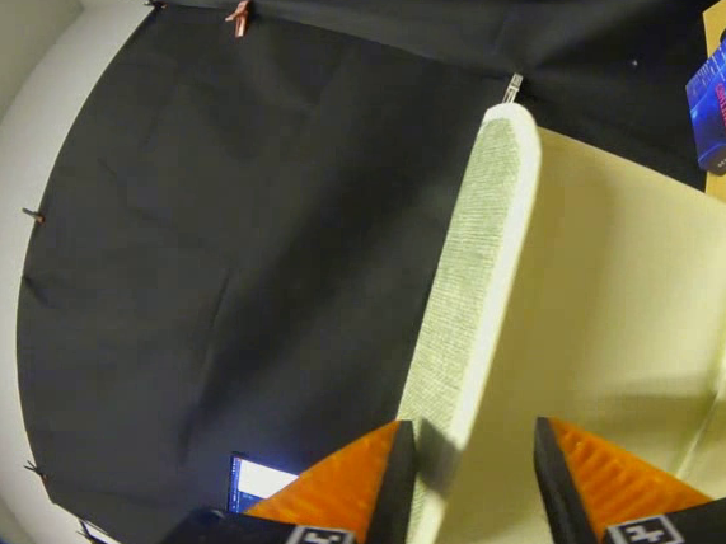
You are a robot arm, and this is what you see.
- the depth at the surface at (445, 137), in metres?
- About 0.832 m
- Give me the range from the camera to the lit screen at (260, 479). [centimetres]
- About 66.4 cm
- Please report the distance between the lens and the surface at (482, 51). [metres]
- About 0.801 m
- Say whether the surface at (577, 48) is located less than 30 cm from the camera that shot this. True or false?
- False
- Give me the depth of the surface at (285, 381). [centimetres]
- About 81.7 cm
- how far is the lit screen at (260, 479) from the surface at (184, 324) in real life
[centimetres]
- About 38.9 cm
